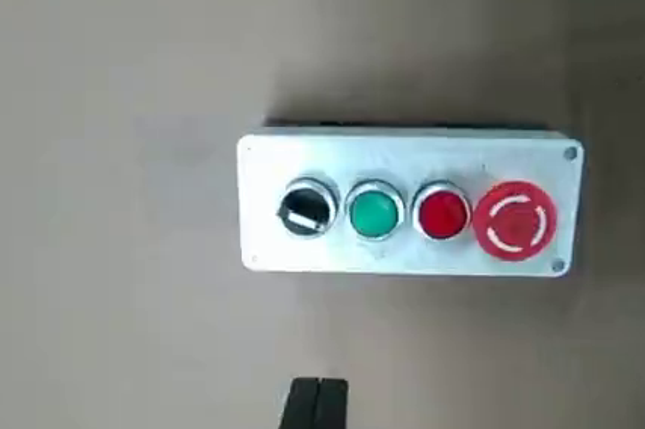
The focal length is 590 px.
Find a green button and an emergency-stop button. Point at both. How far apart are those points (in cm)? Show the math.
Green button: at (375, 218), depth ~ 28.5 cm
Emergency-stop button: at (512, 219), depth ~ 27.3 cm
Difference in the image plane ~ 6.3 cm
Depth difference = 28.5 - 27.3 = 1.2 cm
Total distance = sqrt(difference in the image plane**2 + depth difference**2) = sqrt(6.3**2 + 1.2**2) = 6.4 cm
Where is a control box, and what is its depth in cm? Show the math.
Position in the image: (479, 203)
Edge pixels: (240, 198), (578, 204)
Apparent span = sqrt((578 - 240)**2 + (204 - 198)**2) = 338 px
Actual span ~ 16.8 cm
Depth = focal length * actual span / apparent span = 590 * 16.8 / 338 = 29.3 cm
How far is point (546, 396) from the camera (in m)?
0.396
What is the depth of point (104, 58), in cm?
34.4
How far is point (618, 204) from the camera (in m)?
0.357
